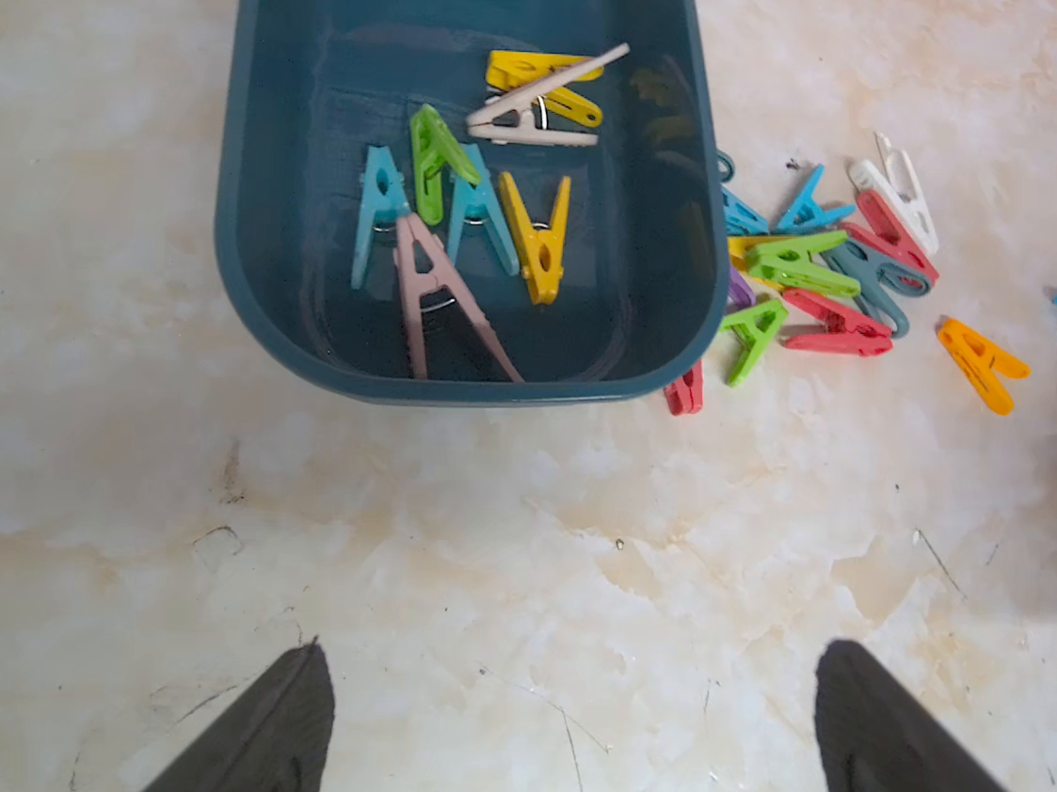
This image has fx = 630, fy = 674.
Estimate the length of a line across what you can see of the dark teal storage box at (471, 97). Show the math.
Physical size: about 16.5 cm
Edge pixels: (228, 97), (710, 97)
Size in pixels = 710 - 228 = 482 px
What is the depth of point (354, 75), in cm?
27.3
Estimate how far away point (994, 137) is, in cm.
38.6
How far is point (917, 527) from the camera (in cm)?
28.6
